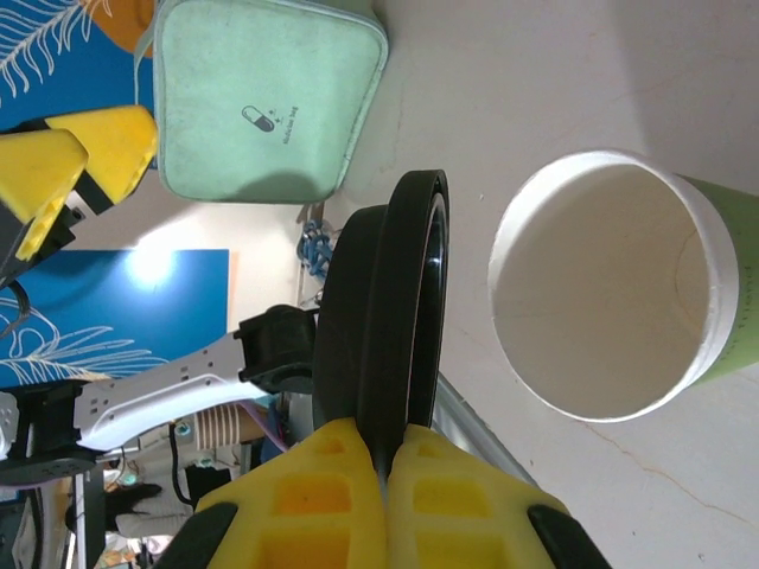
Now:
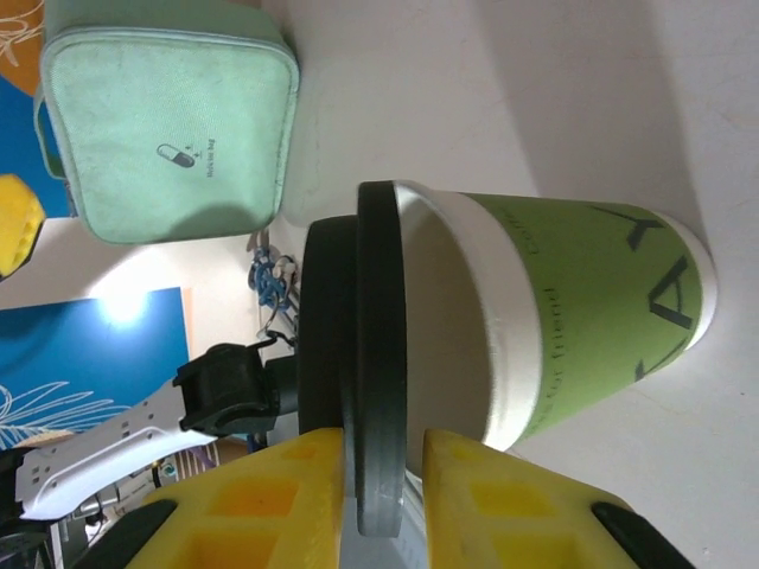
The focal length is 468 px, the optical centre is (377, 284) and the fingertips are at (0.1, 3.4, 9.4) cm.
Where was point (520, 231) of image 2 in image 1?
[725, 212]
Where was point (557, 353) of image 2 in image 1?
[742, 324]
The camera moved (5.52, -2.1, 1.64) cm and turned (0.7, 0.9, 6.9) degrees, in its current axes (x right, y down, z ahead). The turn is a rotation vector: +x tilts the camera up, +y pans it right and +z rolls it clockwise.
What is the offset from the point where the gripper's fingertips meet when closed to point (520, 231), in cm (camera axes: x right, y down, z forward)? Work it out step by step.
Match in image 1: (725, 212)
Lens distortion: small
With the camera's turn undone = (725, 212) rotated by (-0.7, -0.9, -6.9) degrees = (702, 178)
Parallax in x = 702 - 520 = 182 px
Pixels from centre = 702 - 377 = 325 px
Depth = (focal length * move right - pixels from centre * move ahead) / parallax = (468 * 5.52 - 325 * 1.64) / 182 = (2583.36 - 533) / 182 = 2050.36 / 182 = 11.3 cm
Right of the camera = (x - centre x) * depth / focal length = (520 - 377) * 11.3 / 468 = 3.5 cm
Down from the camera = (y - centre y) * depth / focal length = (231 - 284) * 11.3 / 468 = -1.3 cm
From the fingertips = (right, down, depth) - fingertips = (3.5, -1.3, 11.3) - (0.1, 3.4, 9.4) = (3.4, -4.7, 1.9) cm
Between the fingers? no
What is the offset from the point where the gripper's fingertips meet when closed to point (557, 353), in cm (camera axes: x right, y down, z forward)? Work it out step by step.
Match in image 1: (742, 324)
Lens distortion: small
With the camera's turn undone = (742, 324) rotated by (-0.7, -0.9, -6.9) degrees = (733, 286)
Parallax in x = 733 - 557 = 176 px
Pixels from centre = 733 - 377 = 356 px
Depth = (focal length * move right - pixels from centre * move ahead) / parallax = (468 * 5.52 - 356 * 1.64) / 176 = (2583.36 - 583.84) / 176 = 1999.52 / 176 = 11.4 cm
Right of the camera = (x - centre x) * depth / focal length = (557 - 377) * 11.4 / 468 = 4.4 cm
Down from the camera = (y - centre y) * depth / focal length = (353 - 284) * 11.4 / 468 = 1.7 cm
From the fingertips = (right, down, depth) - fingertips = (4.4, 1.7, 11.4) - (0.1, 3.4, 9.4) = (4.3, -1.7, 2.0) cm
Between the fingers? no
